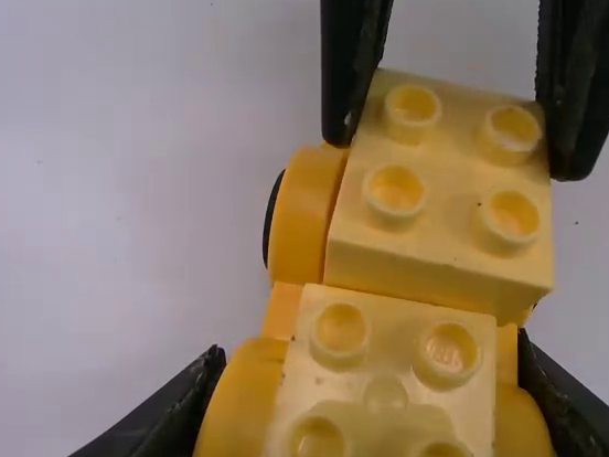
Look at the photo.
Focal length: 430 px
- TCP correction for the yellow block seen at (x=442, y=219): 0.5 in right and 1.7 in up
